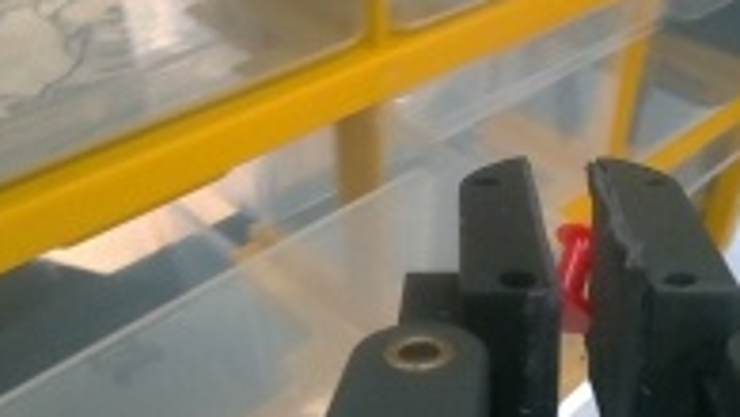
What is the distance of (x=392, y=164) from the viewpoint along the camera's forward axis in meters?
0.21

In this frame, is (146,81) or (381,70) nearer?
(146,81)

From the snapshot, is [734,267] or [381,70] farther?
[734,267]

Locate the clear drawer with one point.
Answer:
(233, 324)

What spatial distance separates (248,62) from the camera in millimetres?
177

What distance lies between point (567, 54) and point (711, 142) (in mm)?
154

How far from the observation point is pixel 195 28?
0.17 m

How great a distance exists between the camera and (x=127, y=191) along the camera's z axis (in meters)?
0.16

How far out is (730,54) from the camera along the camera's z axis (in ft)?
1.14

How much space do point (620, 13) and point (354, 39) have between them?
105 millimetres

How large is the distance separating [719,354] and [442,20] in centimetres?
14.2

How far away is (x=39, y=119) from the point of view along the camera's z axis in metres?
0.15

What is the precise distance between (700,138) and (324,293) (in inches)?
8.95

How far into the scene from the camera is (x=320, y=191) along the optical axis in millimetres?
228

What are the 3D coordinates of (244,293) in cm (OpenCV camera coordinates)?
(-2.5, 1.8, 17.6)

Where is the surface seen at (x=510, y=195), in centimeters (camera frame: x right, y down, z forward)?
(1.9, -0.2, 10.8)

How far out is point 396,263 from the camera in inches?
8.33

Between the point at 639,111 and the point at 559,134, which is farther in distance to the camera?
the point at 639,111
